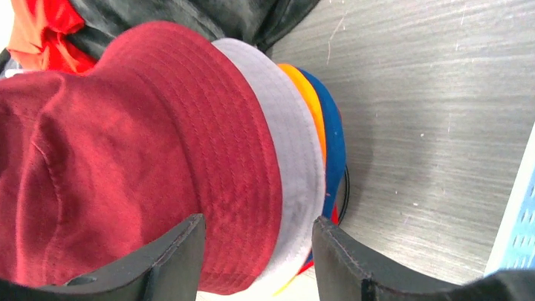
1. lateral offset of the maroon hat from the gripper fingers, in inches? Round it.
3 to the left
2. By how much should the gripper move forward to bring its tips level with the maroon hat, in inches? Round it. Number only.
2
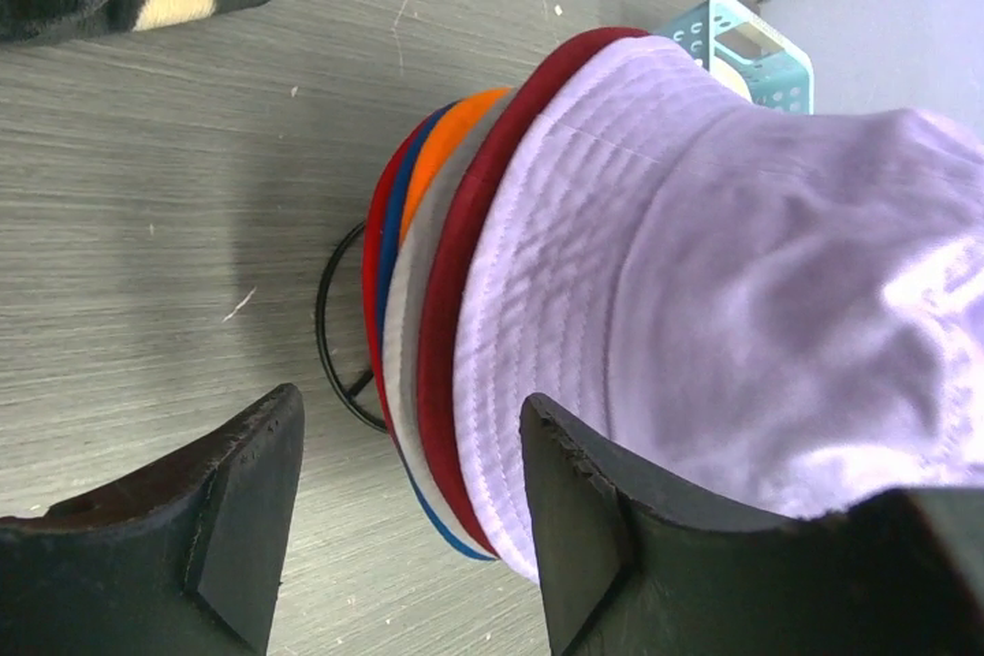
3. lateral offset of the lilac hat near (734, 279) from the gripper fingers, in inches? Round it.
3 to the right
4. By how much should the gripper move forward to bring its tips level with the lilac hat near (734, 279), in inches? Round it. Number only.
1
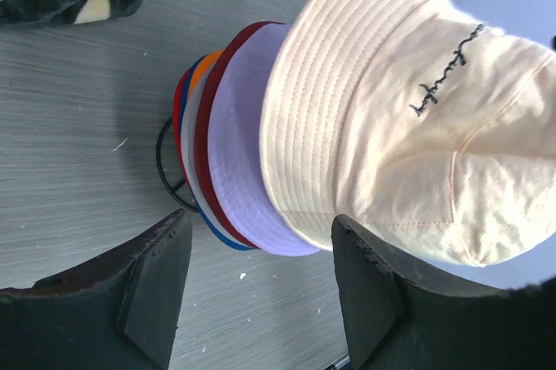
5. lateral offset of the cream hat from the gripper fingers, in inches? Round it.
4 to the right
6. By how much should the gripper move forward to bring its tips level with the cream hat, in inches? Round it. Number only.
4
